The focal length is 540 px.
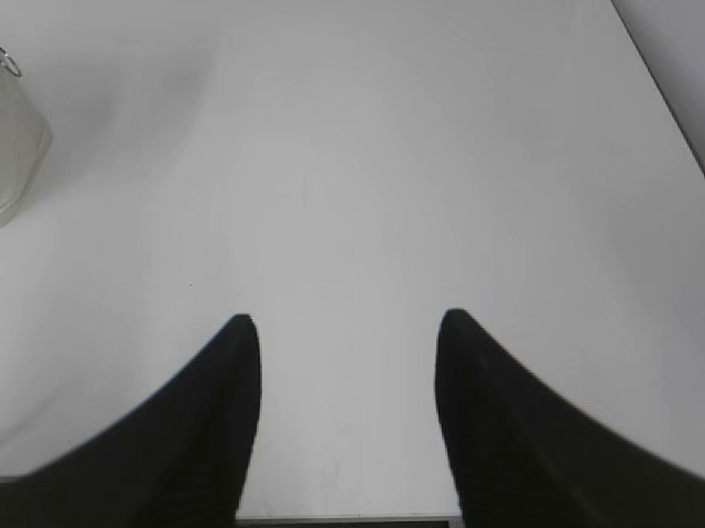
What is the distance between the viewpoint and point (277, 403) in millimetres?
312

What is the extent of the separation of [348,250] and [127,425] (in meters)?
0.29

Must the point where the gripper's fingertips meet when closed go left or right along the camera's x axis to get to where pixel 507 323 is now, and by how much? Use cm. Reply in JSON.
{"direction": "right", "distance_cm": 9.6}

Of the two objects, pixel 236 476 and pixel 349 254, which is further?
pixel 349 254

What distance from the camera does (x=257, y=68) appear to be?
48.1cm

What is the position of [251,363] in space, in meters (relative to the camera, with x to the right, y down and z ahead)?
(-0.021, 0.024, 0.109)

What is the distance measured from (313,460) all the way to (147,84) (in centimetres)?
35.1

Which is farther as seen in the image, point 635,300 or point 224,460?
point 635,300

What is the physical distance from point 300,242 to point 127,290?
0.12m

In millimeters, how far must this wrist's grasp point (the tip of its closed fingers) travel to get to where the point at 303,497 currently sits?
197

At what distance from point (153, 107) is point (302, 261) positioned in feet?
0.68

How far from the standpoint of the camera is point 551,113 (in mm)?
435

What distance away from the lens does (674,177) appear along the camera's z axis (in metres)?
0.39

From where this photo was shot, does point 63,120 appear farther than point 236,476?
Yes

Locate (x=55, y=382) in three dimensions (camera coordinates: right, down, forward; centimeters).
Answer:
(-17.8, 8.3, 32.5)

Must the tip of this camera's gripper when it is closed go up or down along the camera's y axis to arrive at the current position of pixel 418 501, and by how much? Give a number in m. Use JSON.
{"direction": "down", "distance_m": 0.108}

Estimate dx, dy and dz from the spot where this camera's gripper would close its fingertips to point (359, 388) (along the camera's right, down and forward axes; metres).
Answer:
(0.004, 0.059, 0.194)

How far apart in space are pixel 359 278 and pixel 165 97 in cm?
24.7

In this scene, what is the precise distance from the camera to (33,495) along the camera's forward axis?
0.199 ft

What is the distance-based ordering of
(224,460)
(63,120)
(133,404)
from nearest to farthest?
(224,460)
(133,404)
(63,120)

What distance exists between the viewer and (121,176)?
41.5cm

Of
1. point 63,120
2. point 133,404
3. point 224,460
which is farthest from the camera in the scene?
point 63,120

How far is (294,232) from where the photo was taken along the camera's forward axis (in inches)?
14.93

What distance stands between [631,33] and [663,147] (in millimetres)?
161

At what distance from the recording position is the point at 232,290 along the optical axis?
1.163 feet

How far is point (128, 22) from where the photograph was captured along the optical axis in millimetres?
526

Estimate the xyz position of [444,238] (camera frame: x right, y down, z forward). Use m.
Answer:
(0.062, -0.004, 0.372)
